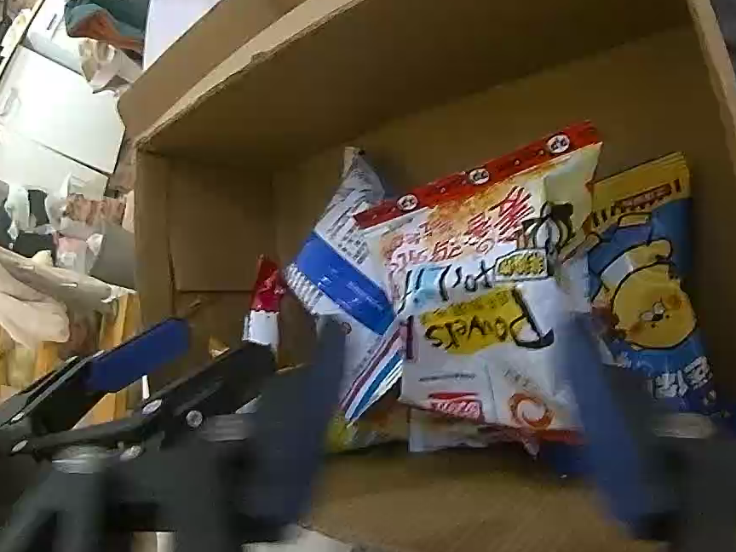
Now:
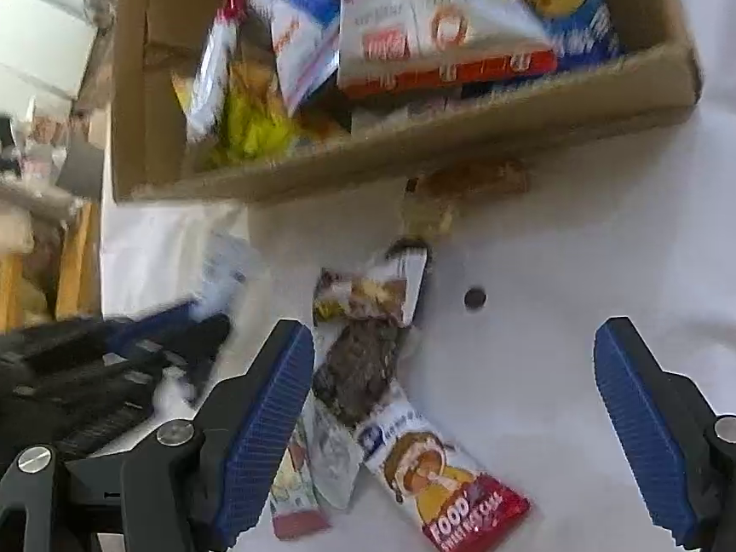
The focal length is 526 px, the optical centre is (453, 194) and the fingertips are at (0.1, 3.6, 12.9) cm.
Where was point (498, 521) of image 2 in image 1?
out of view
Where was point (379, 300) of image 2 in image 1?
out of view
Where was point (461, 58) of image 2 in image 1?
[544, 433]
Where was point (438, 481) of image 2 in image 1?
out of view
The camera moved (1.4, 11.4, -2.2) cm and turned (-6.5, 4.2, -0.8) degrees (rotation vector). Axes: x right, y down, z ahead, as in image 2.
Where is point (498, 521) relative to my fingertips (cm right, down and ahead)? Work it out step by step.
Match in image 1: out of view, so can't triangulate
Estimated depth ≈ 17.0 cm
Right of the camera ≈ 1.7 cm
Down from the camera ≈ 12.4 cm
From the fingertips = (right, down, depth) - fingertips = (1.7, 12.4, 17.0) - (0.1, 3.6, 12.9) = (1.6, 8.8, 4.1) cm
Between the fingers? no
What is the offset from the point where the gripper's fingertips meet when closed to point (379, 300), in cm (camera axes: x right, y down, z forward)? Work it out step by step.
Match in image 1: out of view, so can't triangulate
Estimated depth ≈ 20.6 cm
Right of the camera = (x - centre x) * depth / focal length = (379 - 453) * 20.6 / 526 = -2.9 cm
Down from the camera = (y - centre y) * depth / focal length = (300 - 194) * 20.6 / 526 = 4.2 cm
From the fingertips = (right, down, depth) - fingertips = (-2.9, 4.2, 20.6) - (0.1, 3.6, 12.9) = (-3.0, 0.6, 7.7) cm
Between the fingers? no
